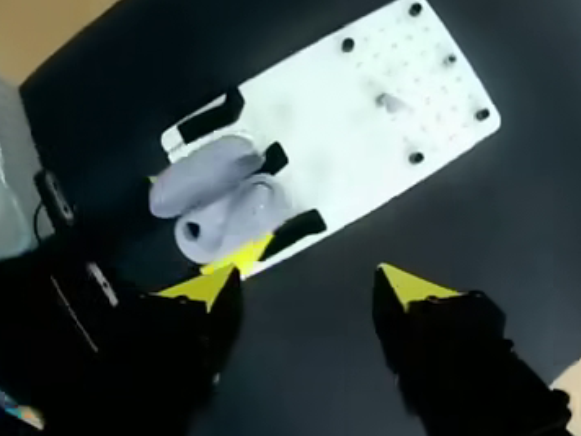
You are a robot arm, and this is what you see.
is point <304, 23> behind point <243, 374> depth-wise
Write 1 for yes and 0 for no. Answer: 0
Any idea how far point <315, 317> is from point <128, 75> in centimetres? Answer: Straight line: 31.2 cm.
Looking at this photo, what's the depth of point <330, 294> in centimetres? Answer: I'd estimate 32.2 cm.
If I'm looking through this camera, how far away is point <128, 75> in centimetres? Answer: Estimated at 31.9 cm.
